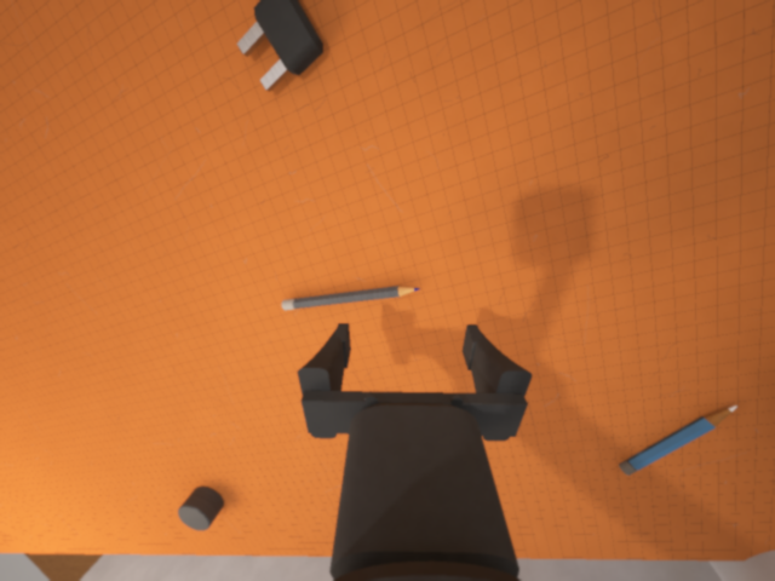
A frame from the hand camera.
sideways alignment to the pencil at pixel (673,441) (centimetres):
right 19.4
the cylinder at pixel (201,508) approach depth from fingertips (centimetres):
1.9
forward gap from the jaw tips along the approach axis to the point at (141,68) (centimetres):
11.0
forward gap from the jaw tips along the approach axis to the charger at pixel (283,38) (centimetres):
7.7
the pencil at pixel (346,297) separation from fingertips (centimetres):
6.6
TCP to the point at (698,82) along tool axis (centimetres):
5.1
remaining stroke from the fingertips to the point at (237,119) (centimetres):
9.3
